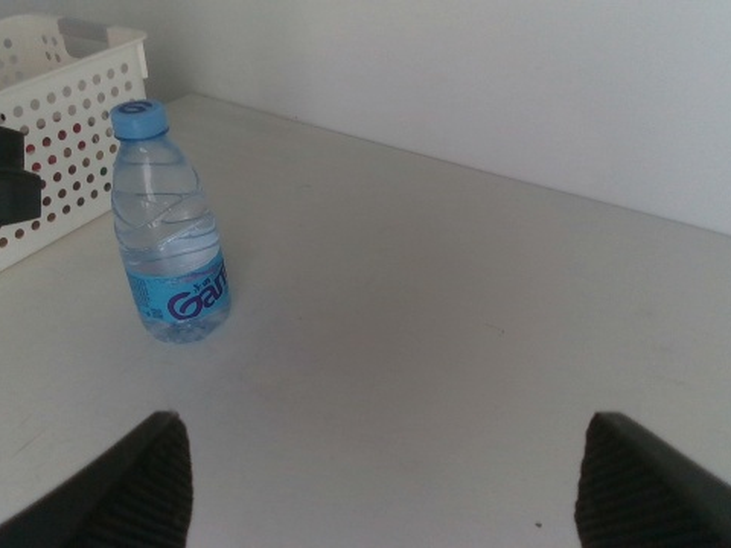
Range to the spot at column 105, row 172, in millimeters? That's 617 mm.
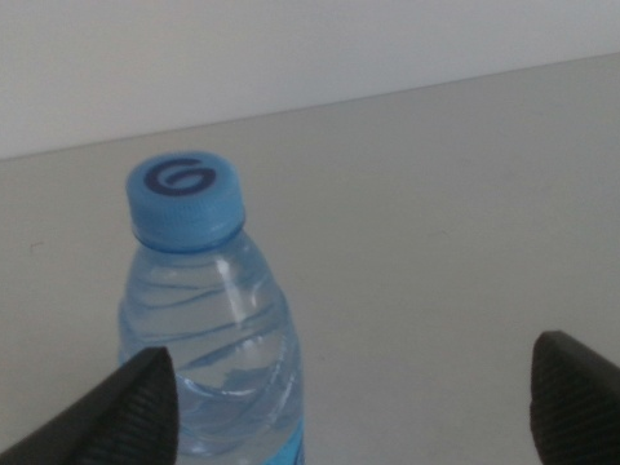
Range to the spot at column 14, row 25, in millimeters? That's 428 mm.
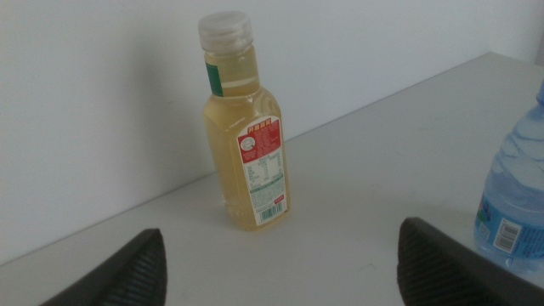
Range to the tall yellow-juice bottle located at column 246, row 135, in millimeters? That's 317 mm.
